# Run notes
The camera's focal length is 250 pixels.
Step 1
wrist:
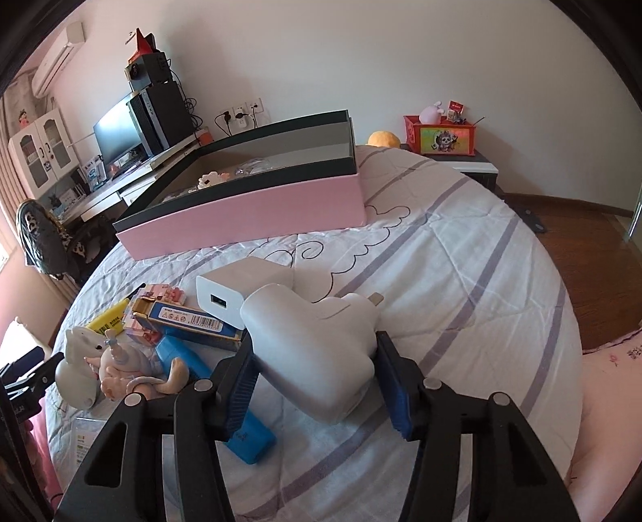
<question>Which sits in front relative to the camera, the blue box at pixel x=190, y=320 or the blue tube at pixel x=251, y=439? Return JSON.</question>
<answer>{"value": "blue tube"}</answer>
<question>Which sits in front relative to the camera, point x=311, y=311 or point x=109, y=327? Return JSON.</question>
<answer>{"value": "point x=311, y=311"}</answer>
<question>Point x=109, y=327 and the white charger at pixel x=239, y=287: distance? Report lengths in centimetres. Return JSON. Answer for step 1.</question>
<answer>{"value_cm": 16}</answer>
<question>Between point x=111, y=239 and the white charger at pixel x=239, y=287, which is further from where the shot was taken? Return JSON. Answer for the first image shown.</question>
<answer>{"value": "point x=111, y=239"}</answer>
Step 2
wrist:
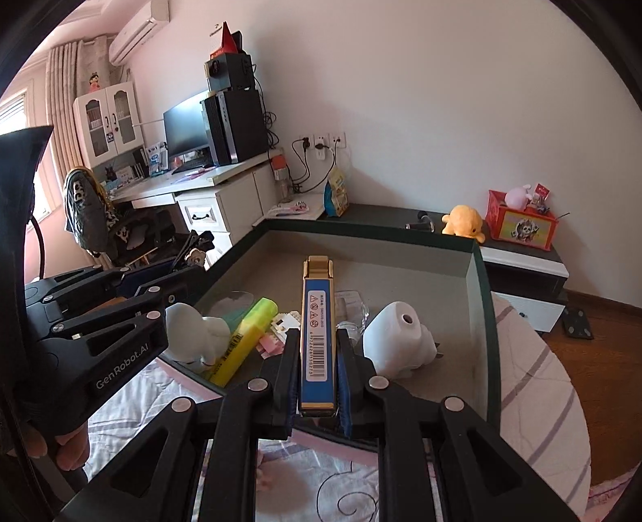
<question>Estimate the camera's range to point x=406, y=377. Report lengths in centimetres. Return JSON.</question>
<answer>{"value_cm": 18}</answer>
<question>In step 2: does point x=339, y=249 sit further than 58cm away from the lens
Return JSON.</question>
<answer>{"value": false}</answer>
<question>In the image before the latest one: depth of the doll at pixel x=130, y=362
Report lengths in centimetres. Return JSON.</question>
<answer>{"value_cm": 11}</answer>
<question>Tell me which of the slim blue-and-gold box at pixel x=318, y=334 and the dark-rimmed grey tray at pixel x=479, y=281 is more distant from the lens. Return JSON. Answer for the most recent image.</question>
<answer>{"value": "dark-rimmed grey tray"}</answer>
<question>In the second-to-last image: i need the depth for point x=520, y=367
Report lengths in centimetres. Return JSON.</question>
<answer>{"value_cm": 9}</answer>
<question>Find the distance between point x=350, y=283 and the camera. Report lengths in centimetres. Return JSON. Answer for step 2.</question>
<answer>{"value_cm": 29}</answer>
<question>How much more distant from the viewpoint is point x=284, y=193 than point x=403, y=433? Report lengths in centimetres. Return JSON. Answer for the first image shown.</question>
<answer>{"value_cm": 12}</answer>
